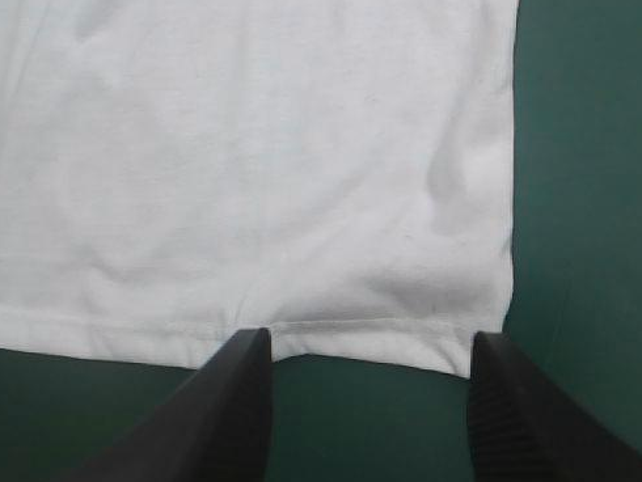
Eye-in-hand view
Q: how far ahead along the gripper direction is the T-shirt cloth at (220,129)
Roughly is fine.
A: Around 206 mm.
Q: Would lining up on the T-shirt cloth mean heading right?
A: No.
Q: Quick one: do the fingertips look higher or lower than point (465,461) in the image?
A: Higher.
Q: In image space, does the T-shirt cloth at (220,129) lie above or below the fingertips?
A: Above.
